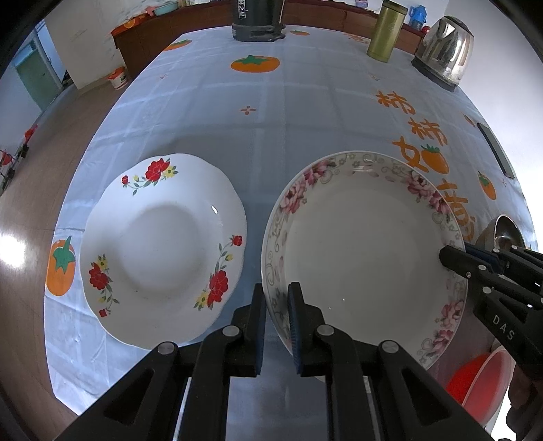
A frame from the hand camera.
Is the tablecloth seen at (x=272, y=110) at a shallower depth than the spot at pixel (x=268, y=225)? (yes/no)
no

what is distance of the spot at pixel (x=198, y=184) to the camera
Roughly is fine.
approx. 19 cm

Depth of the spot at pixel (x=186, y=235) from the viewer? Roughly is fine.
approx. 19 cm

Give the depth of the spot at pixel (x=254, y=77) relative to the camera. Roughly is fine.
approx. 30 cm

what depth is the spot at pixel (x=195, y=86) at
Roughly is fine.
approx. 29 cm

